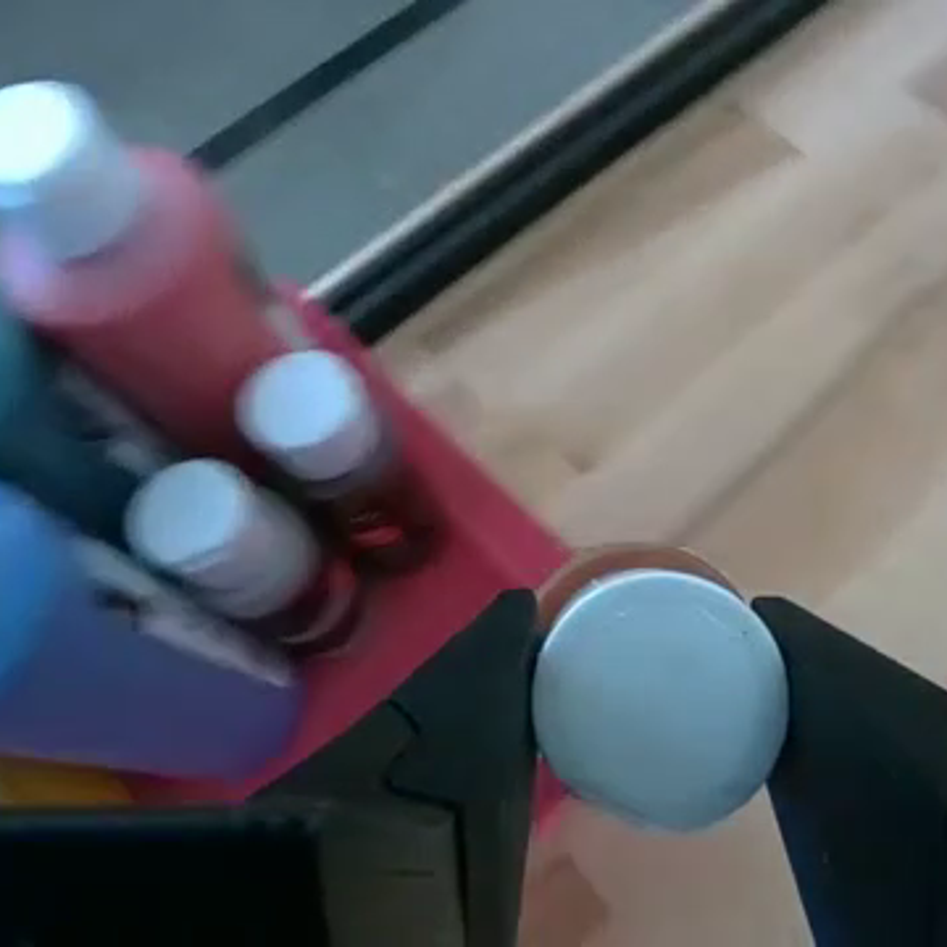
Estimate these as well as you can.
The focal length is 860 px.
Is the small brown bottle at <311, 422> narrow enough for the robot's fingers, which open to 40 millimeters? Yes
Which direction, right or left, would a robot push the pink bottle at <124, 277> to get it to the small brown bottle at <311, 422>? right
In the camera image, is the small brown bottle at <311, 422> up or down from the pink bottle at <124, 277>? down
